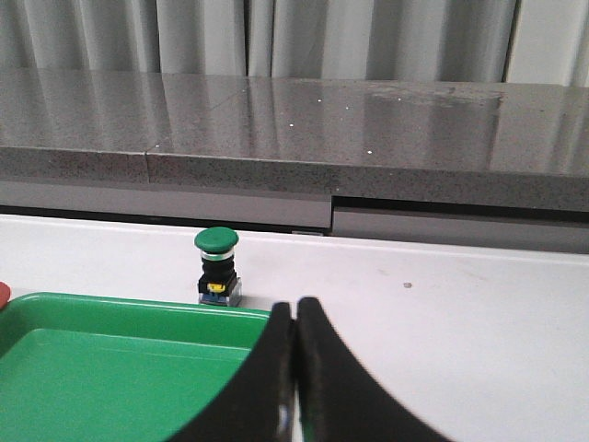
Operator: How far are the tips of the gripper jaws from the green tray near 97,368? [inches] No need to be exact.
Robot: Approx. 12 in
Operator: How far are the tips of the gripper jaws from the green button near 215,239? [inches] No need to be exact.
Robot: Approx. 11 in
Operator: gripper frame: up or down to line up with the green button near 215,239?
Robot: Down
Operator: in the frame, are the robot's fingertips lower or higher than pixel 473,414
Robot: Higher
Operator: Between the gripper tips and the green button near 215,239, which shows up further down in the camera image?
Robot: The gripper tips
